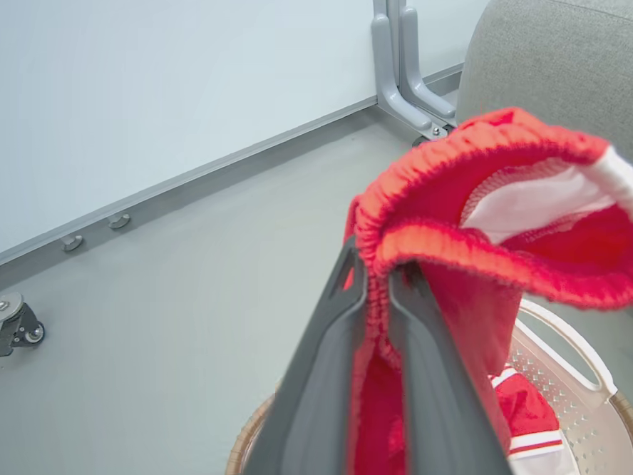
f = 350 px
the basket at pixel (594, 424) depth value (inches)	10.3
